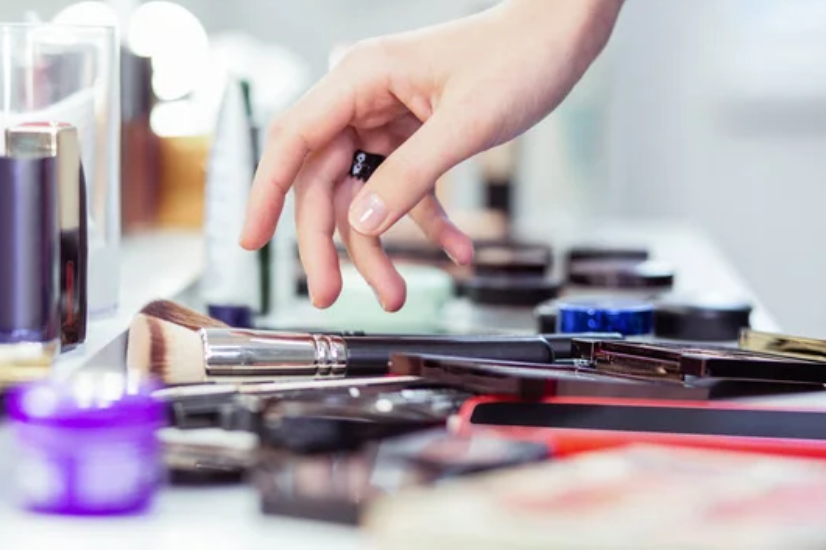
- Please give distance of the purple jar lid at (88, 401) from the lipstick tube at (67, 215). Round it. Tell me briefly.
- 13 centimetres or so.
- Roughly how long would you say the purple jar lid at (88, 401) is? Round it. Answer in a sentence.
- That's around 5 centimetres.
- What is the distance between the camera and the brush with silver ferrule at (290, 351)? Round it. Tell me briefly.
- About 76 centimetres from the camera.
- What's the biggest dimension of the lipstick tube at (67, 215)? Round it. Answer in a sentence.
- It's about 8 centimetres long.
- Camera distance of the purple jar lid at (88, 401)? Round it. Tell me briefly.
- About 65 centimetres from the camera.
